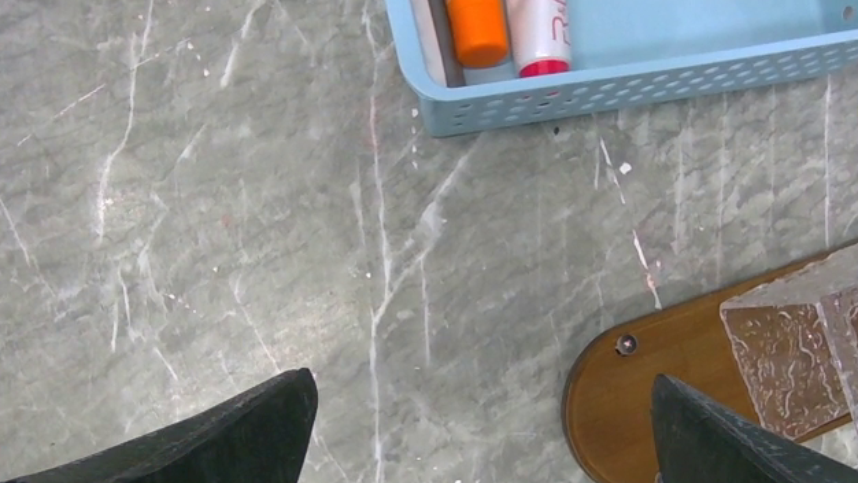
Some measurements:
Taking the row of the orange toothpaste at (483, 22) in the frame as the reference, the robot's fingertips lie below it.
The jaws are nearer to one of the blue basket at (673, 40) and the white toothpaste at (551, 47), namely the white toothpaste.
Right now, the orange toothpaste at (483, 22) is 0.240 m from the gripper tips.
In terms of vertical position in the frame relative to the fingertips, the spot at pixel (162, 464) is further down.
